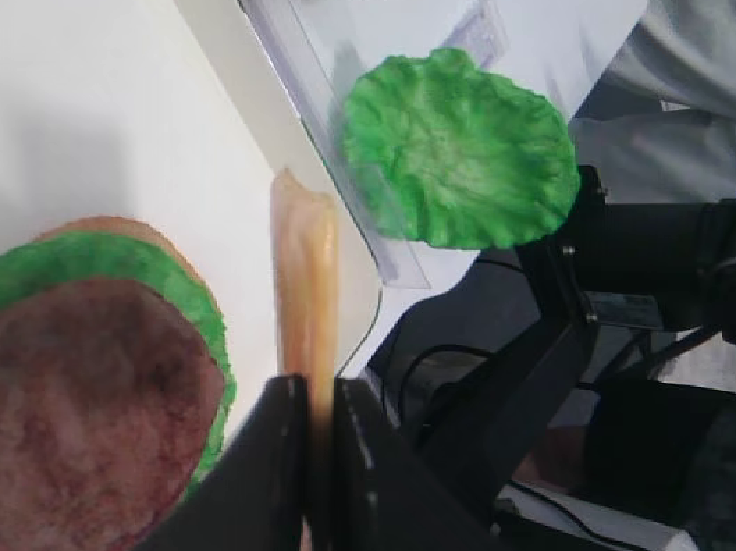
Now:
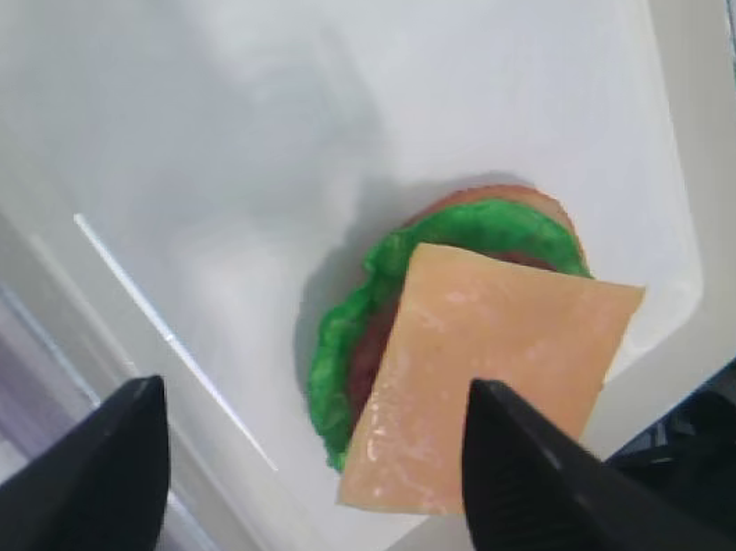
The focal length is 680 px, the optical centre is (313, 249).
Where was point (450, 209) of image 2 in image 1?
[16, 249]
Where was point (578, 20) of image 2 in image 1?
[120, 53]
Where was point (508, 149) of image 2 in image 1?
[88, 184]
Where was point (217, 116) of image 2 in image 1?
out of view
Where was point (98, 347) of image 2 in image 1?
out of view
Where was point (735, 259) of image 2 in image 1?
[344, 245]
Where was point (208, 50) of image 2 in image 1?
out of view
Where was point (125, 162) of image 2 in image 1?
out of view
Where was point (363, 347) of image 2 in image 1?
out of view
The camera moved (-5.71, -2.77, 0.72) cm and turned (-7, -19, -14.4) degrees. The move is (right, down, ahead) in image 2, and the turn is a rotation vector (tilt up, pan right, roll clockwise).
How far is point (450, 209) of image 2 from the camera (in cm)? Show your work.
Match in image 1: (16, 249)
Lens distortion: small
With the camera's turn undone = (16, 249) rotated by (7, 19, 14.4) degrees = (273, 127)
Disparity in x = 273 - 450 = -177 px
Pixels from centre = 273 - 313 = -40 px
Depth = (focal length * move right - pixels from centre * move ahead) / disparity = (680 * (-5.71) - (-40) * 0.72) / (-177) = (-3882.8 - (-28.8)) / (-177) = -3854 / (-177) = 21.8 cm
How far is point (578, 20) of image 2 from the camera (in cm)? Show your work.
Match in image 1: (120, 53)
Lens distortion: small
With the camera's turn undone = (120, 53) rotated by (7, 19, 14.4) degrees = (411, -49)
Disparity in x = 411 - 578 = -167 px
Pixels from centre = 411 - 313 = 98 px
Depth = (focal length * move right - pixels from centre * move ahead) / disparity = (680 * (-5.71) - 98 * 0.72) / (-167) = (-3882.8 - 70.56) / (-167) = -3953.36 / (-167) = 23.7 cm
